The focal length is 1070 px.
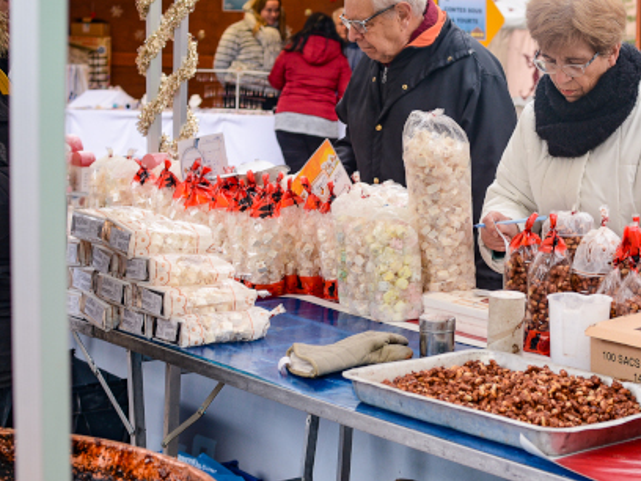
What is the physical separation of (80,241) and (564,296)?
1.44m

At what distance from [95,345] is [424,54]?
1.63m

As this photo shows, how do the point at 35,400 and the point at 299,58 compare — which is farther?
the point at 299,58

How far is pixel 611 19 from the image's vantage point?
2.88 m

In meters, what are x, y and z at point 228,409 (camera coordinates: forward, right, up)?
(3.55, -0.30, -0.56)

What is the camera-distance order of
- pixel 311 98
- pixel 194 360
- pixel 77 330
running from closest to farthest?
pixel 194 360 < pixel 77 330 < pixel 311 98

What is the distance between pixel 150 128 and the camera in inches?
159

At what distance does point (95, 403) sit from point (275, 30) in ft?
21.6

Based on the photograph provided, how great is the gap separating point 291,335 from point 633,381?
101 centimetres

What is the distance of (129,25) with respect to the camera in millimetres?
13276

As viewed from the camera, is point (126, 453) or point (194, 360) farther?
point (194, 360)

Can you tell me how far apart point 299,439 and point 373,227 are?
0.73m

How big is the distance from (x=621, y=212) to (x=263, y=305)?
3.58 ft

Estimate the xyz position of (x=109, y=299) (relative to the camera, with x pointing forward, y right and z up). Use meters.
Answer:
(2.96, -0.57, -0.16)

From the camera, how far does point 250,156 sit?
8.40 metres

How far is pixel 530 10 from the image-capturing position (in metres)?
2.93

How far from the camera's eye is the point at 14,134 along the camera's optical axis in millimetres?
1259

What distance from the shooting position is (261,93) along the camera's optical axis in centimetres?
961

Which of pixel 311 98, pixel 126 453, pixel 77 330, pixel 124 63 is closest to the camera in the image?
pixel 126 453

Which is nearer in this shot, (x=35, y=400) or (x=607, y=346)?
(x=35, y=400)

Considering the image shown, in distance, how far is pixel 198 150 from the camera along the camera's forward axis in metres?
3.91

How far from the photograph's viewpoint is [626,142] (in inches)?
118

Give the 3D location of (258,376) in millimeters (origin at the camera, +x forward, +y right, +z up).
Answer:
(2459, -141, -310)
